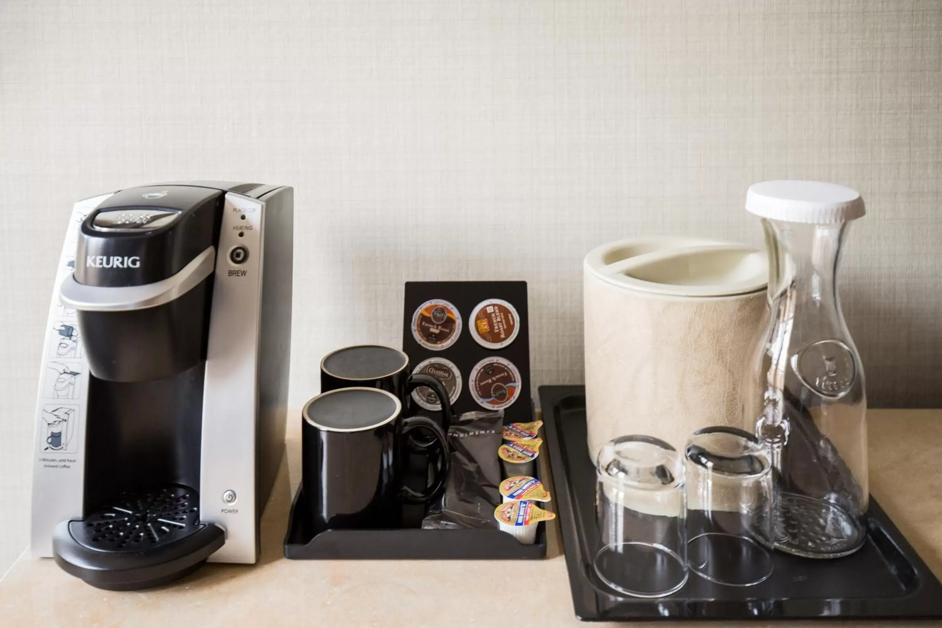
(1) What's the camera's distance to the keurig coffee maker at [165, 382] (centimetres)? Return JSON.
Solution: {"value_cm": 98.6}
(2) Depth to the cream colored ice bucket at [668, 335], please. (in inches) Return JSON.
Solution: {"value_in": 38.1}
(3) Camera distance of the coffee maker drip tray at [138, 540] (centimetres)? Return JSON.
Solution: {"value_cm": 93.4}
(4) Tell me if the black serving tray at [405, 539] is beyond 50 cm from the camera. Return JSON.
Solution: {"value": true}
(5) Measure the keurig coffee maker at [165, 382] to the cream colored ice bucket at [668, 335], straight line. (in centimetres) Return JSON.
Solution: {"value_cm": 38.4}
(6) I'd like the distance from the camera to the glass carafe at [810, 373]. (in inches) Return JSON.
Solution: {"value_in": 38.2}
